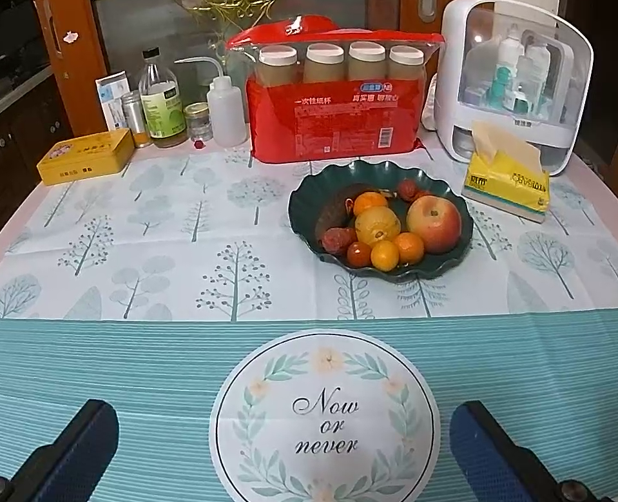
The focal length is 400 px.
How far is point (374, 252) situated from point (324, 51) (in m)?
0.321

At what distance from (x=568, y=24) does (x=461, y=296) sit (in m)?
0.518

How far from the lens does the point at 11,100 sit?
51.91 inches

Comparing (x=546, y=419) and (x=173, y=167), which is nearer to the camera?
(x=546, y=419)

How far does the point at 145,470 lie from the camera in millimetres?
283

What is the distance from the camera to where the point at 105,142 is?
0.668m

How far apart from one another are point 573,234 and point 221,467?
0.579 meters

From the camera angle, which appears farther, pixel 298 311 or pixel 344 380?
pixel 298 311

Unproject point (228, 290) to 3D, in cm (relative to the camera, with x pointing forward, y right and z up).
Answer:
(44.4, -9.2, -4.4)

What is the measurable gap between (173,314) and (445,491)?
0.331 m

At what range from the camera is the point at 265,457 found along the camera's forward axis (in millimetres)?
299

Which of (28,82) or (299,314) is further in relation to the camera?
(28,82)

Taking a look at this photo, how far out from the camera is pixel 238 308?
0.422 meters

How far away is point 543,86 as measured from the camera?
1.807 ft

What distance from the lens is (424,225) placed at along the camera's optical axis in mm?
451

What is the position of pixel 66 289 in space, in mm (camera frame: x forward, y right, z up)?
(446, -314, -44)

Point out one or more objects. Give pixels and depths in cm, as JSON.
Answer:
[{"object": "yellow tin", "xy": [87, 156], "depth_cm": 63.6}, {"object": "green-labelled bottle", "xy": [161, 100], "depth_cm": 65.8}, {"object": "white squeeze bottle", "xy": [225, 108], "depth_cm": 66.2}, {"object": "large apple", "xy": [435, 223], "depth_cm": 44.6}, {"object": "yellow tissue pack", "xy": [508, 181], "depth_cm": 53.0}, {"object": "yellow citrus", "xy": [377, 224], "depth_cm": 44.7}]

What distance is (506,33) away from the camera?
567 mm
